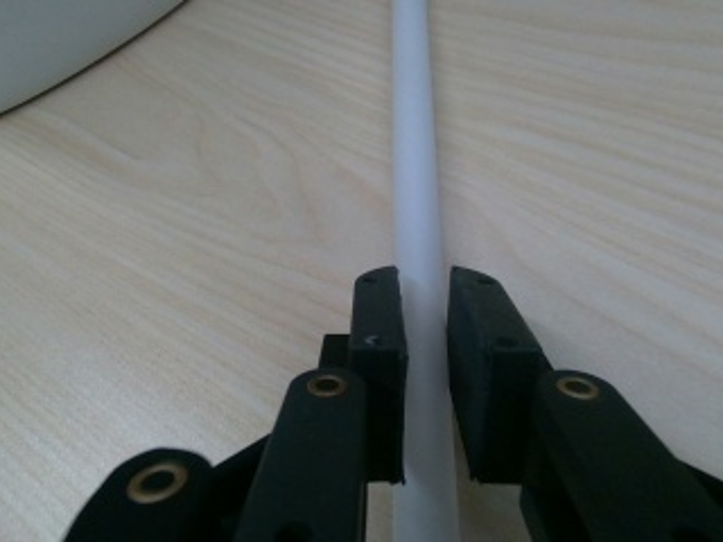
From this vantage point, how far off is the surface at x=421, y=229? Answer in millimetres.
117 mm

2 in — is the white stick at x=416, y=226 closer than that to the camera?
no

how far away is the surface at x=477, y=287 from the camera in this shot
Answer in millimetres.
90 mm

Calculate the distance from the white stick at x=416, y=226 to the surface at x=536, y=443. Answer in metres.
0.061 m

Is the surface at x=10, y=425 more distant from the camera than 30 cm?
no

